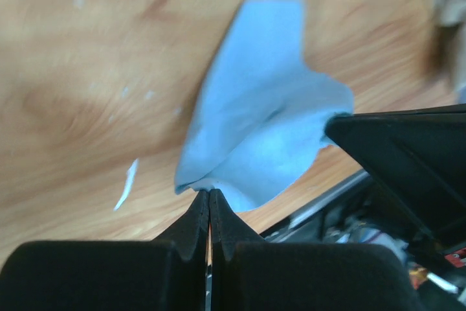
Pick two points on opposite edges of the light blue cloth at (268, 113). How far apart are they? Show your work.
Physical span ~ 8.8 cm
Opposite edges: (204, 81), (328, 143)
Apparent span = sqrt((328 - 204)**2 + (143 - 81)**2) = 139 px
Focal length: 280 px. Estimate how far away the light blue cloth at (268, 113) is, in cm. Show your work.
Depth = focal length * physical span / apparent span = 280 * 8.8 / 139 = 17.7 cm
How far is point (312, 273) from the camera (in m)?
0.032
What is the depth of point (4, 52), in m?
0.117
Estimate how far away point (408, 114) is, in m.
0.147
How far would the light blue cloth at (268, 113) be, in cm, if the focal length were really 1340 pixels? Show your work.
Depth = focal length * physical span / apparent span = 1340 * 8.8 / 139 = 84.8 cm
